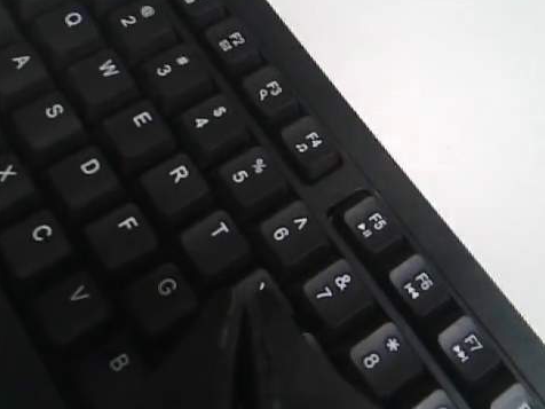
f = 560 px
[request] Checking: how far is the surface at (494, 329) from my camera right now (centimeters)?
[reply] 14.8 cm.
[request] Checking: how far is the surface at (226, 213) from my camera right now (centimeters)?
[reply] 14.7 cm.
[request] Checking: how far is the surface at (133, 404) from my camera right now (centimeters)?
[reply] 7.1 cm.
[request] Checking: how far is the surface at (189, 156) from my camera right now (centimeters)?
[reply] 15.4 cm.
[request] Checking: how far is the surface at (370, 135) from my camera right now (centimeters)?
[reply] 16.3 cm.
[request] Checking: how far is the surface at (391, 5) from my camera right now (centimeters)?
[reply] 20.7 cm.
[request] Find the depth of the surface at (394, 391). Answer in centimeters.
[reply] The depth is 13.8 cm.
